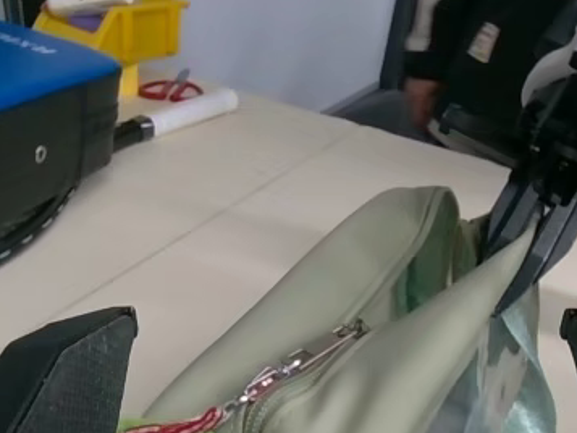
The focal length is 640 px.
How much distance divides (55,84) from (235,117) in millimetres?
381

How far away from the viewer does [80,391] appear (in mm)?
77

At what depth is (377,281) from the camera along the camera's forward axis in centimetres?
27.1

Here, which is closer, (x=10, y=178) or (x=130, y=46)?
(x=10, y=178)

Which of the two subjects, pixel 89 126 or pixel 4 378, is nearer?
pixel 4 378

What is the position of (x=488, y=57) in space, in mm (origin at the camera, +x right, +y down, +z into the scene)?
(269, -211, 875)

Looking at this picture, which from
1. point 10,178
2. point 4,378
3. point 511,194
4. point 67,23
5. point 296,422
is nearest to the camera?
point 4,378

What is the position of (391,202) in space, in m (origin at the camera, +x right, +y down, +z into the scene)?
(0.049, -0.006, 0.303)

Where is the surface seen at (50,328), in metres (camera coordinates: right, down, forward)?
(-0.032, 0.016, 0.086)

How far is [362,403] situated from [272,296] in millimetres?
73

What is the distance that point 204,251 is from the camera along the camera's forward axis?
1.787ft

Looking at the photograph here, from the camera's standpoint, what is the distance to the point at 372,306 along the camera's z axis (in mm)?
262

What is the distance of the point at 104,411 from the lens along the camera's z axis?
0.085 meters

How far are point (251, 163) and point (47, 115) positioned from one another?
0.892 feet

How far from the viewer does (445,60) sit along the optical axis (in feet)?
3.084

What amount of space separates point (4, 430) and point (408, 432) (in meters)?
0.150

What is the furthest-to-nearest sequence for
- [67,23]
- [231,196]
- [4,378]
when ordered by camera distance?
[67,23] > [231,196] > [4,378]

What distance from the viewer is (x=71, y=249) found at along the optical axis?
526 millimetres

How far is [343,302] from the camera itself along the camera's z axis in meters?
0.255

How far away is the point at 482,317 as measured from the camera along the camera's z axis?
0.222 metres

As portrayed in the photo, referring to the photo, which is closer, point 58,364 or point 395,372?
point 58,364

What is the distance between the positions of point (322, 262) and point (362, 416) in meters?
0.095
